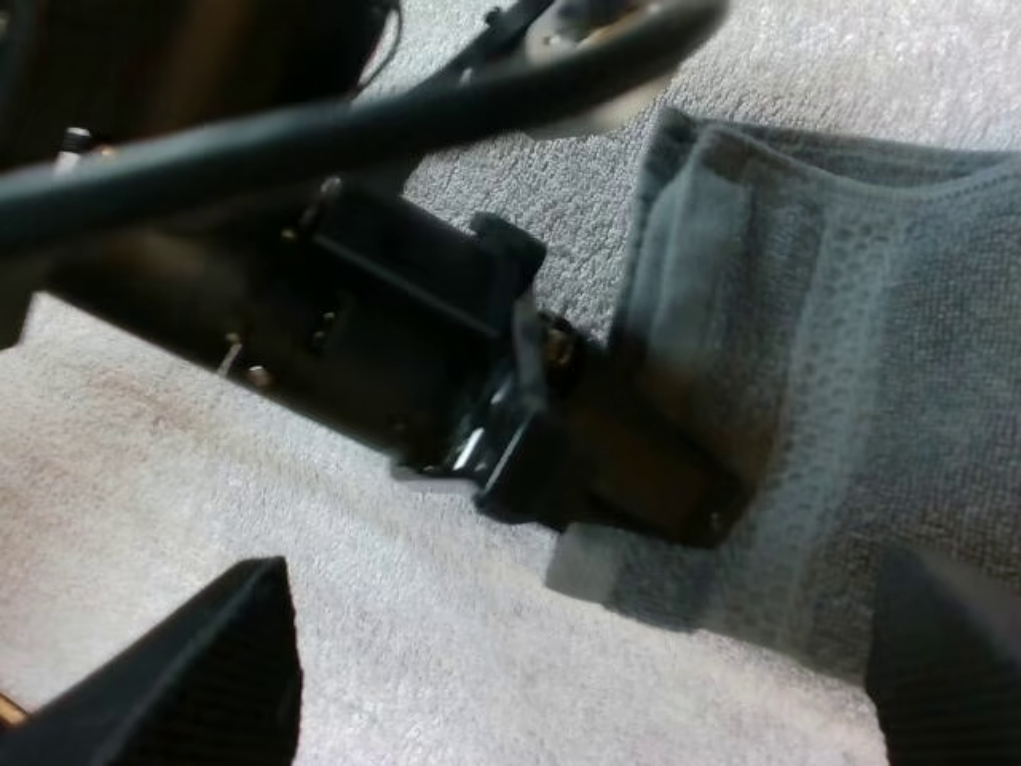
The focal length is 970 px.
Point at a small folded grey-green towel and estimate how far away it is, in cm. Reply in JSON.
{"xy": [830, 367], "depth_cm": 30.2}
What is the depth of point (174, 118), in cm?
17.0
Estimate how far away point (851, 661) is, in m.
0.285
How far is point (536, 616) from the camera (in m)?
0.335
